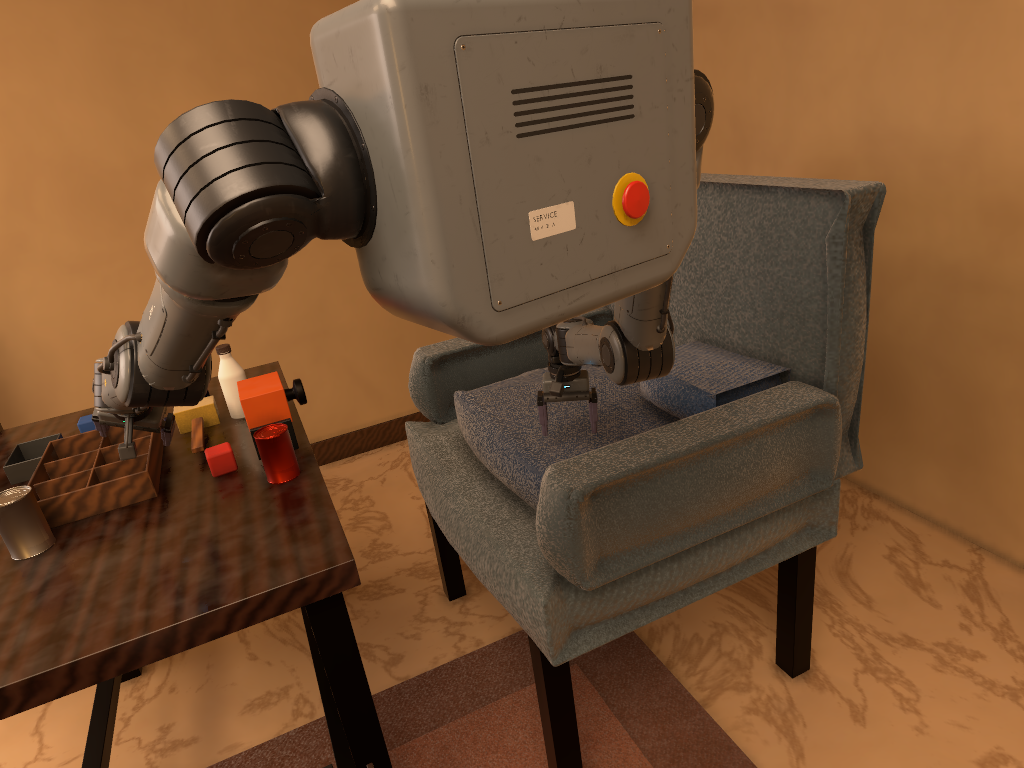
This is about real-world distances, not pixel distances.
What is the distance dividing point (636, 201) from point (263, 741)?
175.8 centimetres

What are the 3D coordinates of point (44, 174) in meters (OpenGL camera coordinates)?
(-1.673, 0.750, -2.382)

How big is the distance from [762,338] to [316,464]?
0.992 m

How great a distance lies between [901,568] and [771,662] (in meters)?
0.585

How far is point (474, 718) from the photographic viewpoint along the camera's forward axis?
169.4 centimetres

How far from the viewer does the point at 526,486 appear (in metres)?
1.419

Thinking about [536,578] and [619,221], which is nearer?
[619,221]

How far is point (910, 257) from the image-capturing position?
2.010 meters

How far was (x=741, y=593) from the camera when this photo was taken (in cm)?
201.0

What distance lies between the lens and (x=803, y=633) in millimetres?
1663

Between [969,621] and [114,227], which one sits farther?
[114,227]

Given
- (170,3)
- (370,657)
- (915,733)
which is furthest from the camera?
(170,3)

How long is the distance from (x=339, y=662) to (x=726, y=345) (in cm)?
107.5

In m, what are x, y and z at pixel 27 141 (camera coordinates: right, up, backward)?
(-1.699, 0.850, -2.334)

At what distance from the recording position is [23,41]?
224.9 centimetres

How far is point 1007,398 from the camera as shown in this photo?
1860 mm

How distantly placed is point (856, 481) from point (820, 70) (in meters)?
1.421

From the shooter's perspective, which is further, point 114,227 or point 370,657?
point 114,227

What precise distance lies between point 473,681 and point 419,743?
22.1 centimetres

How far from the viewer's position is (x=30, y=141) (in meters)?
2.338

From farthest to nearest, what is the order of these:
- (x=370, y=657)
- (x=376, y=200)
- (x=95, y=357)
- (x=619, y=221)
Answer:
(x=95, y=357)
(x=370, y=657)
(x=619, y=221)
(x=376, y=200)

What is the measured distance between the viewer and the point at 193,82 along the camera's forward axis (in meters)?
2.481

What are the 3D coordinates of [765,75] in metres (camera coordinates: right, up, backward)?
(0.884, 1.075, -2.320)
